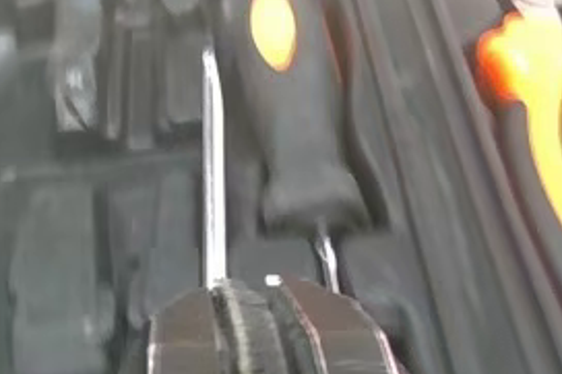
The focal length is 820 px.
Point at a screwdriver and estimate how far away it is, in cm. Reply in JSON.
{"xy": [273, 19], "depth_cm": 20.6}
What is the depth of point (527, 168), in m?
0.16
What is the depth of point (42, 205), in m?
0.19
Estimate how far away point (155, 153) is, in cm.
19.8
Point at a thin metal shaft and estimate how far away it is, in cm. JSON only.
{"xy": [213, 112], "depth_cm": 19.8}
